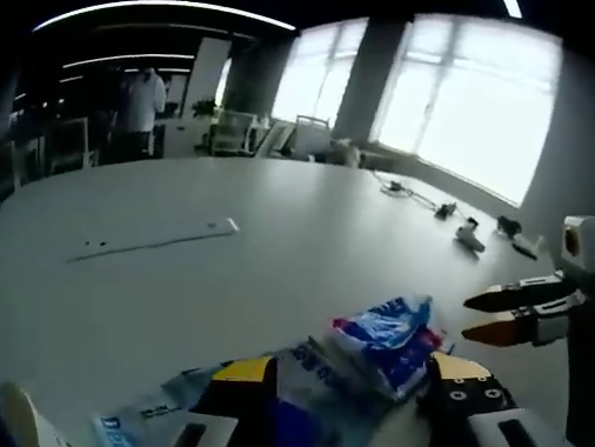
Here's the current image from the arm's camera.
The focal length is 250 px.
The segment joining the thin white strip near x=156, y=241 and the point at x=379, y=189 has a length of 834 mm.
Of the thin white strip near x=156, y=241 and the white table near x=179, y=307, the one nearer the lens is the white table.
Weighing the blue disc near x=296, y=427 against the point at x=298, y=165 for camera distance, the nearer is the blue disc near x=296, y=427.
